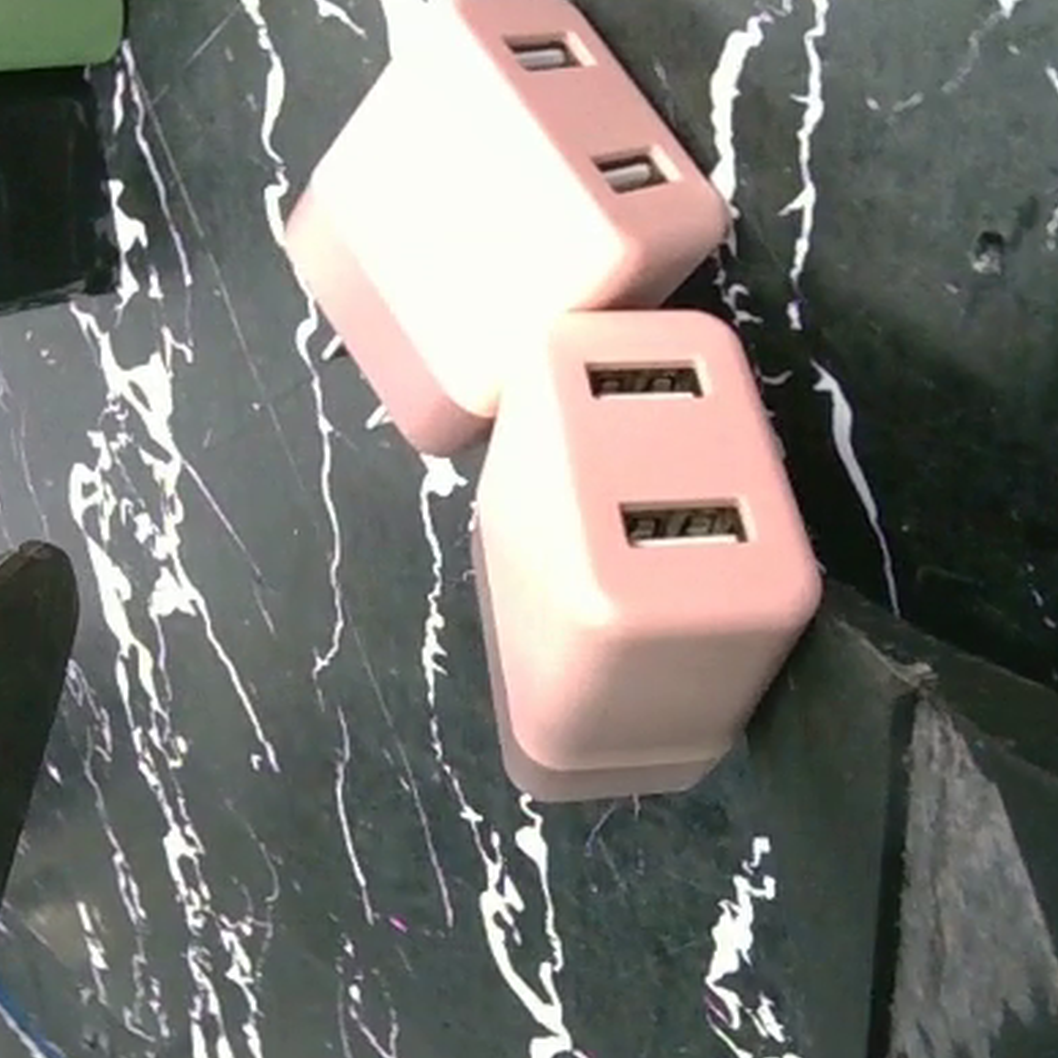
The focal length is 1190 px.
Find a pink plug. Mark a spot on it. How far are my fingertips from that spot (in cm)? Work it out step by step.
Where the fingertips would meet: at (394, 569), depth ≈ 14.9 cm
Pink plug: at (508, 205), depth ≈ 13.3 cm
Forward = object depth − fingertip depth = 13.3 − 14.9 = -1.6 cm
Right of the fingertips ≈ 1.4 cm
Down from the fingertips ≈ -4.3 cm
Straight-line distance = √(forward² + right² + down²) = √((-1.6)² + 1.4² + (-4.3)²) = 4.8 cm
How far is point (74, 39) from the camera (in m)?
0.216
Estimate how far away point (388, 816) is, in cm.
23.7
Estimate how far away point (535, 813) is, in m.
0.203
